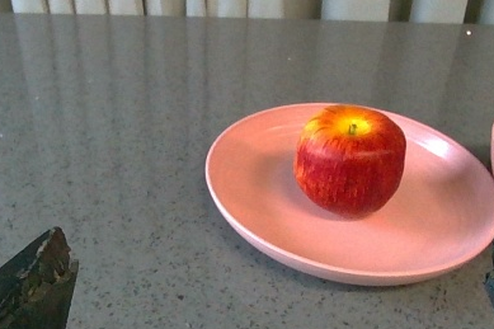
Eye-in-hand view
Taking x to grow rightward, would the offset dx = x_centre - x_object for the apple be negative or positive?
Negative.
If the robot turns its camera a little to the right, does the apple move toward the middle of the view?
Yes.
